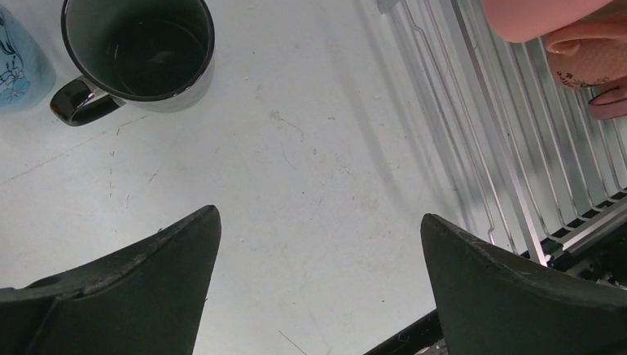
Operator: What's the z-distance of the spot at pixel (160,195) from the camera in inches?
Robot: approximately 12.4 in
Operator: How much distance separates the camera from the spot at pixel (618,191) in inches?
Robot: approximately 17.9 in
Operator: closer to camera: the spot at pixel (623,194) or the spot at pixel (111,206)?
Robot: the spot at pixel (111,206)
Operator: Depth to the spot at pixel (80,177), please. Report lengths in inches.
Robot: approximately 11.7 in
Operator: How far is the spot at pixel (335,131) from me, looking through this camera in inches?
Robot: approximately 13.9 in
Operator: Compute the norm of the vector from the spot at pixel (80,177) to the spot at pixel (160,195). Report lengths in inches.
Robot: approximately 2.5 in
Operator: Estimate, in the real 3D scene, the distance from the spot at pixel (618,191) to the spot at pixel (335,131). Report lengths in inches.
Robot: approximately 16.0 in
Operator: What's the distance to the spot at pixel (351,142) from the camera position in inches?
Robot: approximately 14.1 in
